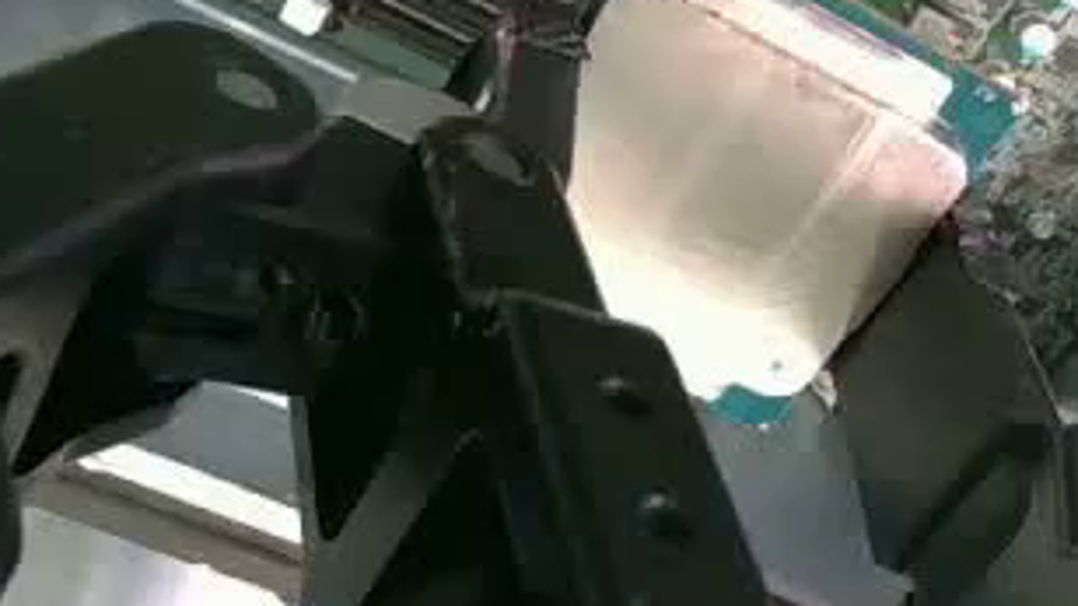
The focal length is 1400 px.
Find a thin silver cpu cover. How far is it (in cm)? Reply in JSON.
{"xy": [764, 176], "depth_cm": 14.0}
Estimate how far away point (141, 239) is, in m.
0.091
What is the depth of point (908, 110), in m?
0.139
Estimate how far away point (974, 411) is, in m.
0.129
